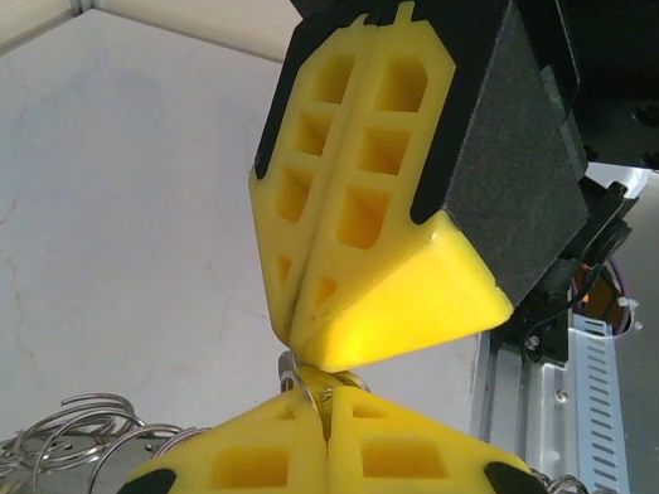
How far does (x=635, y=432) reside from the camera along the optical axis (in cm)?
42.5

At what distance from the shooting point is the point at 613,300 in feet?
1.71

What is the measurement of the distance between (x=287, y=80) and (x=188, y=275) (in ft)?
1.27

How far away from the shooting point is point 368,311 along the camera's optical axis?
0.09 metres

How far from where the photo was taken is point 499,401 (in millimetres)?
427

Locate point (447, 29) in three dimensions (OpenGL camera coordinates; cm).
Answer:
(1.9, 3.6, -8.0)

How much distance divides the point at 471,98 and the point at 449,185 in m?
0.01

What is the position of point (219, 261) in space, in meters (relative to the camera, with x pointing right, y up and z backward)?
(-0.108, -0.014, -0.487)

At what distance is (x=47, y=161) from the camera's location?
54.7 cm

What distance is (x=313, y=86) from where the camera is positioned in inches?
4.00

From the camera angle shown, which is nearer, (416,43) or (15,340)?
(416,43)

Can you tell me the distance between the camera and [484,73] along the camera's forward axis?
0.239ft

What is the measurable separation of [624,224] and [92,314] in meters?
0.46

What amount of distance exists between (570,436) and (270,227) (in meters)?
0.41

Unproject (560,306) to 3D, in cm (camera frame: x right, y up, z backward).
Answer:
(22.1, -5.7, -47.9)

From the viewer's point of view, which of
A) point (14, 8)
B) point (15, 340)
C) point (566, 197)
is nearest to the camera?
point (566, 197)

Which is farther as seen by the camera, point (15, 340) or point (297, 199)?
point (15, 340)

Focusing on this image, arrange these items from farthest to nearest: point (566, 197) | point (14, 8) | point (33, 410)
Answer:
point (14, 8) > point (33, 410) > point (566, 197)

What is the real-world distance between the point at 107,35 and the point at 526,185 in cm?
83.0

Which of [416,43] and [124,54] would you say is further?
[124,54]

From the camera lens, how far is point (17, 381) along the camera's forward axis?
1.245 feet

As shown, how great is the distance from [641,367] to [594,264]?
0.12 m

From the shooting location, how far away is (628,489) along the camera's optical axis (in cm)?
39.1
